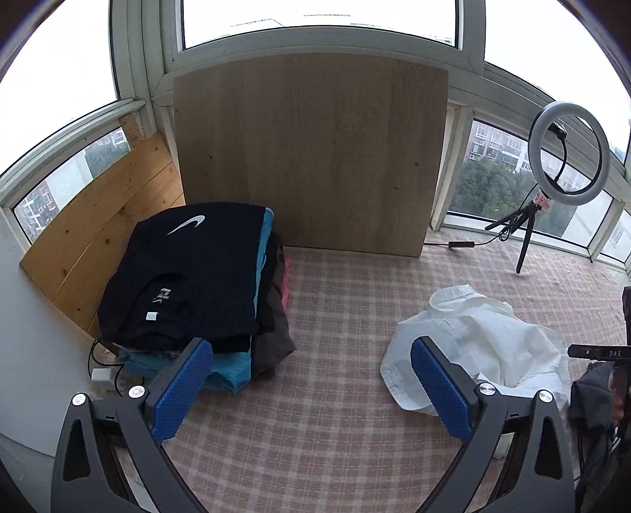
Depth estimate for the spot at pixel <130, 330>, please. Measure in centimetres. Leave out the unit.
25.0
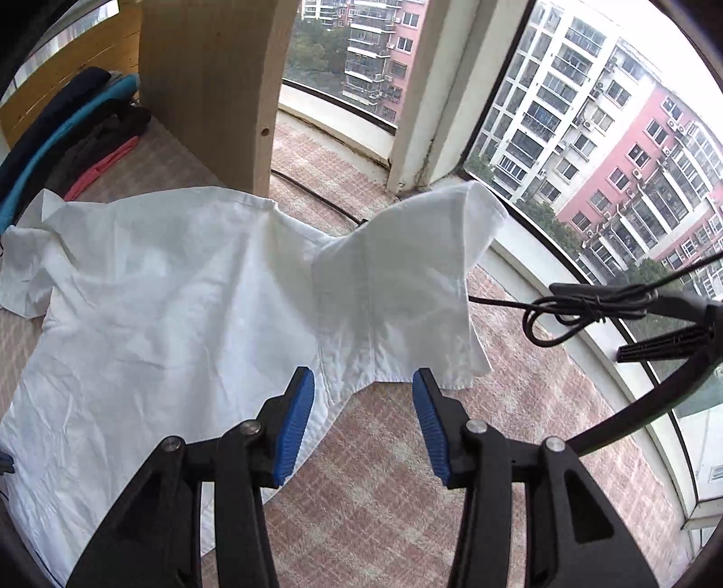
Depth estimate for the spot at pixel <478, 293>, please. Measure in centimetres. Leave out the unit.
22.9
